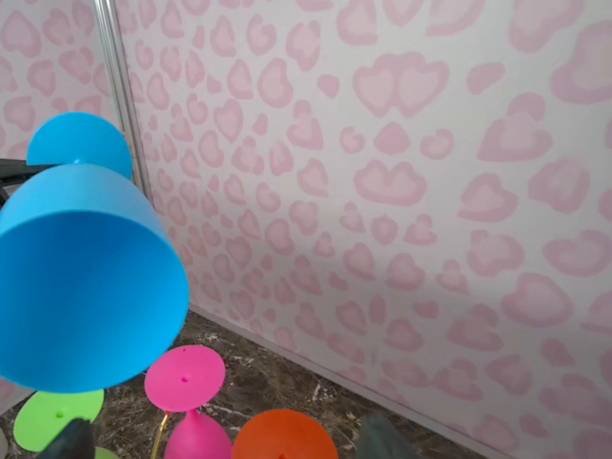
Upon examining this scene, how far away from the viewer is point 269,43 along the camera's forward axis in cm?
59.4

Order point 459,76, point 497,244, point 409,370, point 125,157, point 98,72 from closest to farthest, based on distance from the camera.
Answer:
point 125,157 < point 459,76 < point 497,244 < point 409,370 < point 98,72

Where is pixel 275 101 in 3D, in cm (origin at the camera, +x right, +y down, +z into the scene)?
(-5.7, -20.5, 62.3)

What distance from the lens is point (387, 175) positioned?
1.901 ft

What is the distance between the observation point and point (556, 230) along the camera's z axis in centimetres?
50.7

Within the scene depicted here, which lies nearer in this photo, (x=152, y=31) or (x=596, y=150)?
(x=596, y=150)

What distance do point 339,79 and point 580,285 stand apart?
0.39m

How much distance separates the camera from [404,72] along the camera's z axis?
0.52m

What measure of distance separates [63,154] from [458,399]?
662 mm

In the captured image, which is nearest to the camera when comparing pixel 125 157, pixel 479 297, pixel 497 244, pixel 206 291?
pixel 125 157

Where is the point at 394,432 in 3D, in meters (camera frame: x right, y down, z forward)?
(0.019, 0.044, 0.091)

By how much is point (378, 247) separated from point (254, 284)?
0.977 feet

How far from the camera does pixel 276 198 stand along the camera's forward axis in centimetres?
69.2

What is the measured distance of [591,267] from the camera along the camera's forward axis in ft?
1.66

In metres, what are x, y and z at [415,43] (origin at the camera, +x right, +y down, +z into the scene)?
(0.132, -0.222, 0.506)

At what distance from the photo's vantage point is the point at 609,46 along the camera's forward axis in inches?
17.06

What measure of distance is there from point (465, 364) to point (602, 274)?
21.1cm

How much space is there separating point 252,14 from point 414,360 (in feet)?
1.98

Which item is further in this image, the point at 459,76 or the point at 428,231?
the point at 428,231

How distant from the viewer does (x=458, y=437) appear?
643 millimetres

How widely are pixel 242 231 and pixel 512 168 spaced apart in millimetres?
464

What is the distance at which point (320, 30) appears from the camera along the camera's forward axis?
0.55 meters
